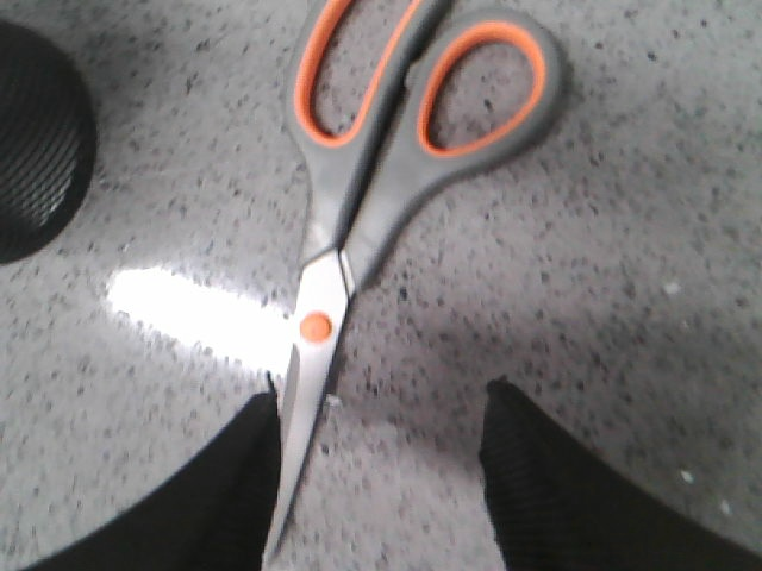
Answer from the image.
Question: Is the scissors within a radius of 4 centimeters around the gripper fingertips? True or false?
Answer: false

